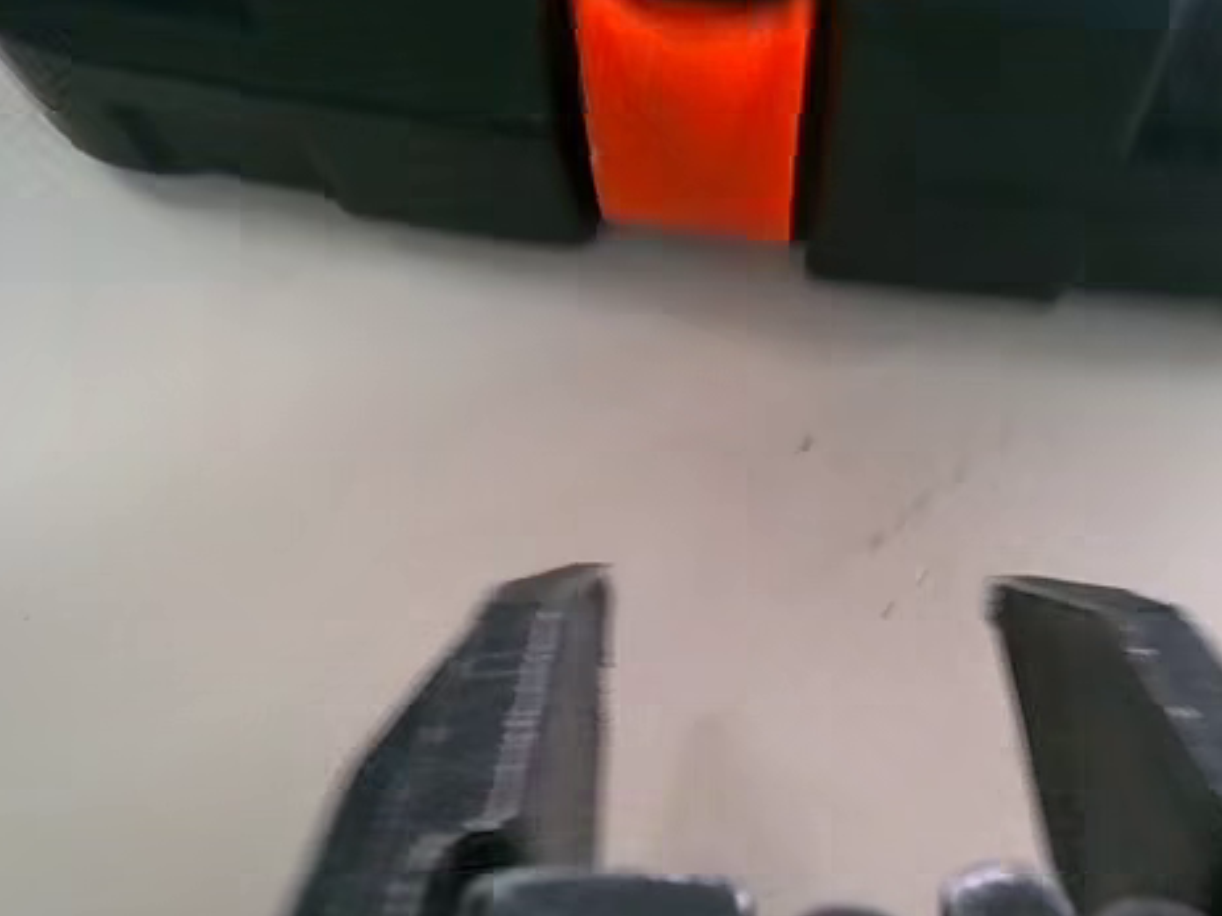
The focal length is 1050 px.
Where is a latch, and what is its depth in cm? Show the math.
Pixel: (690, 93)
Edge pixels: (674, 230), (692, 4)
Size in pixels = sqrt((692 - 674)^2 + (230 - 4)^2) = 227 px
Physical size: about 2.9 cm
Depth = focal length * physical size / size in pixels = 1050 * 2.9 / 227 = 13.4 cm
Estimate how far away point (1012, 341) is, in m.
0.161
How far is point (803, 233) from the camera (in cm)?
14.1
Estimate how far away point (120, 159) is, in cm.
16.3
